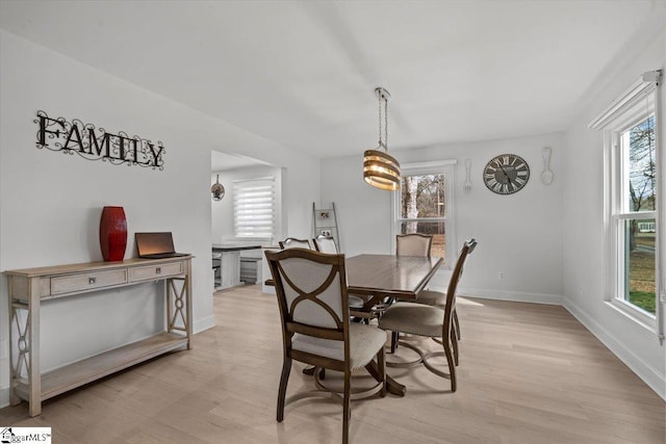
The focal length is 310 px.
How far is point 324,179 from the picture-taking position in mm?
5969

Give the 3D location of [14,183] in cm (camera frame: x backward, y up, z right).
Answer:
(-208, 25, -210)

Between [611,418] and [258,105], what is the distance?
3.66m

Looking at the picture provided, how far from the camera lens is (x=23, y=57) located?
2102 millimetres

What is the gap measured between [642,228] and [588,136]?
4.26ft

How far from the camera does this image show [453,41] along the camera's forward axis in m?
2.12

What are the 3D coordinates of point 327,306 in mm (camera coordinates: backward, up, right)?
(-1653, -443, -30)

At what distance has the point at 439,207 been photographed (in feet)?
16.6

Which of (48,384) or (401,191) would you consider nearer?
(48,384)

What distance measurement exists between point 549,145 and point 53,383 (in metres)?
5.78

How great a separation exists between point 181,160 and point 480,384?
3318 mm

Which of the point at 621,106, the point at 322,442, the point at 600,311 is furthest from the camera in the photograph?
the point at 600,311

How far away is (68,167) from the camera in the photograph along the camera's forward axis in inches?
93.3

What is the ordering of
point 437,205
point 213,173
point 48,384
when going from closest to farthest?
point 48,384 < point 437,205 < point 213,173

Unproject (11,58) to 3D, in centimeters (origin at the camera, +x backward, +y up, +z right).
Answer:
(-205, 106, -209)

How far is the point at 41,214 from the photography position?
2.20 metres

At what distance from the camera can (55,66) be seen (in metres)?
2.27

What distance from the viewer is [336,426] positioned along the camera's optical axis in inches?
70.1

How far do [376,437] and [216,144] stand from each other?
3293 mm

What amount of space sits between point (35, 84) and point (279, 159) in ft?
9.72

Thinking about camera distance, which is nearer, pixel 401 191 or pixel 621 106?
pixel 621 106

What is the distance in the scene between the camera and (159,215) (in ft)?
9.94
